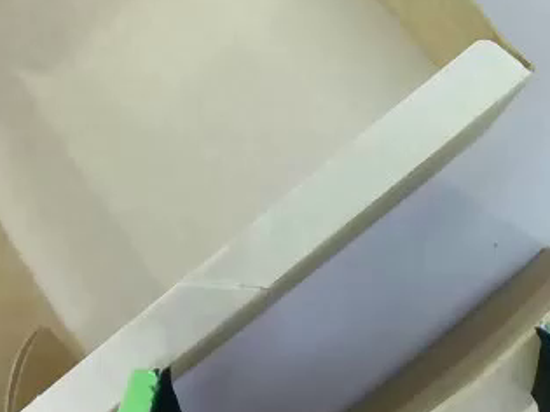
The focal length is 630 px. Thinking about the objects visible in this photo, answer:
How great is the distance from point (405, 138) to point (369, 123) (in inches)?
3.56

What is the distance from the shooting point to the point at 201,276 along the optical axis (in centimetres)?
15.4

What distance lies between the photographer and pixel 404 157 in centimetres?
14.9

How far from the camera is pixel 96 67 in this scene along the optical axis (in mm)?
259

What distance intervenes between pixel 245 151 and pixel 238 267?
100 millimetres

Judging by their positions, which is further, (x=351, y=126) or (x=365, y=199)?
(x=351, y=126)

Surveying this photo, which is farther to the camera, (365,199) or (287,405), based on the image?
(287,405)

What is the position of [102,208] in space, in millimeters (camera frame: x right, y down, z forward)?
(-72, 1, 256)

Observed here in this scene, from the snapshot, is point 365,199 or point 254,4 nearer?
point 365,199

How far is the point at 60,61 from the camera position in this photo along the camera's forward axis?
10.35 inches

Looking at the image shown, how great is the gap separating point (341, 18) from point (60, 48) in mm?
123

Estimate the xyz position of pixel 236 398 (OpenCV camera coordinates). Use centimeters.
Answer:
(-1.6, 7.7, 24.5)

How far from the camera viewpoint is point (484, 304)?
8.70 inches

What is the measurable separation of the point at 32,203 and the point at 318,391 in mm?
144

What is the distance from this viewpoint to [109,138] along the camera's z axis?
257 mm

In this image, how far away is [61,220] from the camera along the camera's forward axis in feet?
0.85

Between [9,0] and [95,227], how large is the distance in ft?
0.38

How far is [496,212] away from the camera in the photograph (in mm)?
230

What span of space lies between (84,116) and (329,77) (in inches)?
4.10

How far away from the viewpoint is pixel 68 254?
0.26 metres

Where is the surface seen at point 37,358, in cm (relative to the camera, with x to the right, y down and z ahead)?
(-8.9, 5.7, 22.2)
